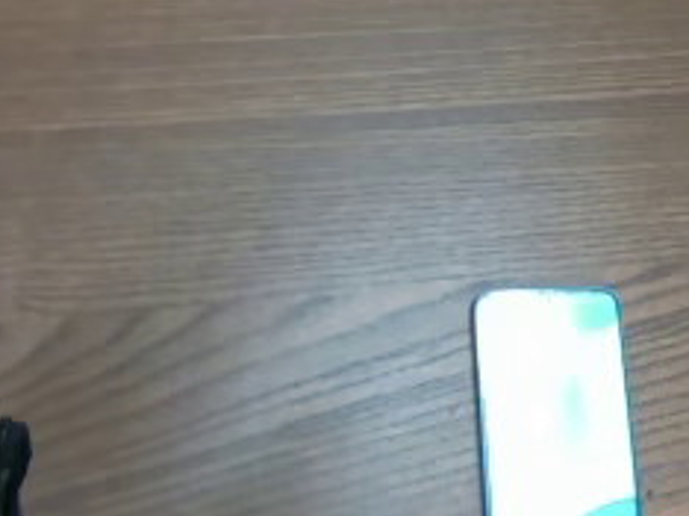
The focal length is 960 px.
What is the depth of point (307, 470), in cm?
43.7
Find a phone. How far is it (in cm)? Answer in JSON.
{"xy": [552, 367], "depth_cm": 47.0}
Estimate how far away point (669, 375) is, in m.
0.491
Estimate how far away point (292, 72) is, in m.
0.493
